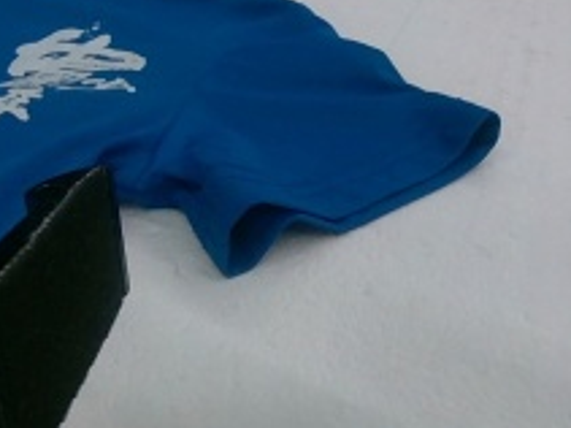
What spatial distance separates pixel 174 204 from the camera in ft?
0.625

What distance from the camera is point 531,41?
0.276 metres

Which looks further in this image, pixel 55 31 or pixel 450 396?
pixel 55 31

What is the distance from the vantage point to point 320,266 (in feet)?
0.561

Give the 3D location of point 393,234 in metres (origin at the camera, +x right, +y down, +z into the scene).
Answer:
(0.033, 0.006, 0.180)

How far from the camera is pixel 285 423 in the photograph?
135 mm

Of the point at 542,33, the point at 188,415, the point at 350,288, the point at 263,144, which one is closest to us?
the point at 188,415

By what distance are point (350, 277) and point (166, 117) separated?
9.8cm

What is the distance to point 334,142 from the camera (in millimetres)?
213

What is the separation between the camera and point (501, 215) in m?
0.186

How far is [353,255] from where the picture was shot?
0.174m

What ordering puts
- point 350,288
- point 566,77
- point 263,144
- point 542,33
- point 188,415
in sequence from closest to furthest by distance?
point 188,415 < point 350,288 < point 263,144 < point 566,77 < point 542,33

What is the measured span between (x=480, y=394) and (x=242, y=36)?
0.631 ft

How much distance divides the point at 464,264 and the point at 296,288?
50mm

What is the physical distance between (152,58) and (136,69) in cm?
1.1

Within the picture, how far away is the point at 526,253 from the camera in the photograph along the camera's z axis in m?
0.173

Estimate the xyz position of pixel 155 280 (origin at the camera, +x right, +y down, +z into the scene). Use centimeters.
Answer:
(-3.6, 1.9, 16.8)

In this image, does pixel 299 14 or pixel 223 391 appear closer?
pixel 223 391

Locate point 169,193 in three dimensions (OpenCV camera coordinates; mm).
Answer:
(-37, -7, 191)

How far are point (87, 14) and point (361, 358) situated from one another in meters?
0.233

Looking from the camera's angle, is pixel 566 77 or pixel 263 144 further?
pixel 566 77

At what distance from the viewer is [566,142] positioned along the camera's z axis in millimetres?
214
